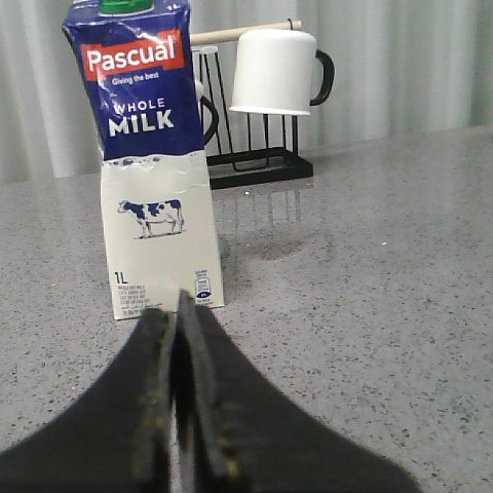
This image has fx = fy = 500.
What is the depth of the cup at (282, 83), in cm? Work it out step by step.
Real size ≈ 8.6 cm
Edges: (279, 113), (289, 30)
Size in pixels = √((289 − 279)² + (113 − 30)²) = 84 px
Depth = focal length × real size ÷ size in pixels = 500 × 8.6 ÷ 84 = 51.2 cm
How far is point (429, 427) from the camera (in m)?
0.222
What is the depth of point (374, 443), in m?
0.217
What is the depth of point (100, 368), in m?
0.290
